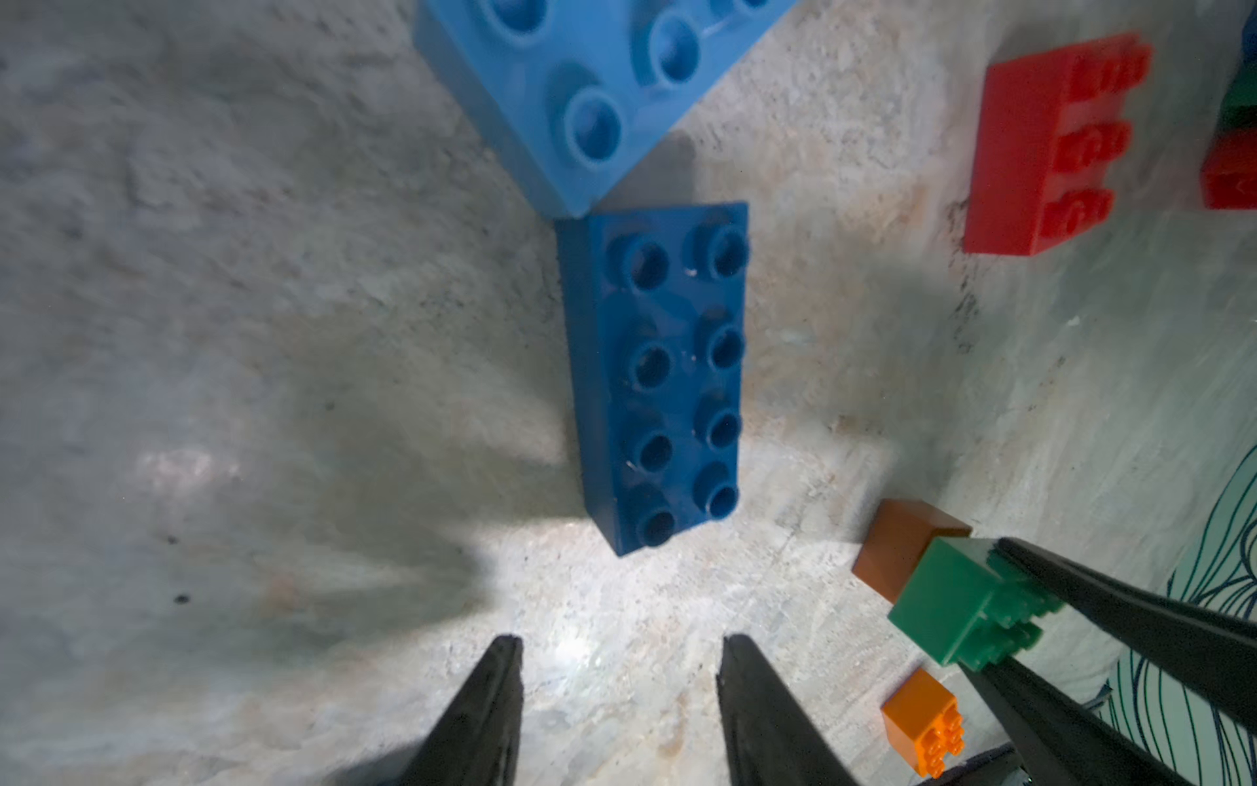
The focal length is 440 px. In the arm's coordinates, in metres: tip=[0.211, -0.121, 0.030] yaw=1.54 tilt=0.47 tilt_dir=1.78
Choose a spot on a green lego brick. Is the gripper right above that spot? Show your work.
Green lego brick: at (966, 607)
Going straight down, the gripper lands at: (580, 578)
Gap right in the picture ~ 0.108 m
Gap up in the picture ~ -0.022 m
Picture right, in the arm's axes = (cos(yaw), sin(yaw)) = (cos(1.54), sin(1.54)) = (0.031, 1.000)
Picture up, in the arm's axes = (-sin(yaw), cos(yaw)) = (-1.000, 0.031)
Move = gap right * picture right + gap up * picture up = 0.108 * (0.031, 1.000) + (-0.022) * (-1.000, 0.031) = (0.025, 0.107) m
New position = tip + move = (0.211, -0.121) + (0.025, 0.107) = (0.236, -0.014) m
Length of the move = sqrt(0.025**2 + 0.107**2) = 0.110 m
Lined up (within 0.02 m)? 0.110 >= 0.02, so no
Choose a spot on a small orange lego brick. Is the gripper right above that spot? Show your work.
Small orange lego brick: at (923, 718)
Going straight down, the gripper lands at: (580, 578)
Gap right in the picture ~ 0.175 m
Gap up in the picture ~ -0.142 m
Picture right, in the arm's axes = (cos(yaw), sin(yaw)) = (cos(1.54), sin(1.54)) = (0.031, 1.000)
Picture up, in the arm's axes = (-sin(yaw), cos(yaw)) = (-1.000, 0.031)
Move = gap right * picture right + gap up * picture up = 0.175 * (0.031, 1.000) + (-0.142) * (-1.000, 0.031) = (0.147, 0.171) m
New position = tip + move = (0.211, -0.121) + (0.147, 0.171) = (0.358, 0.050) m
Length of the move = sqrt(0.147**2 + 0.171**2) = 0.225 m
Lined up (within 0.02 m)? 0.225 >= 0.02, so no
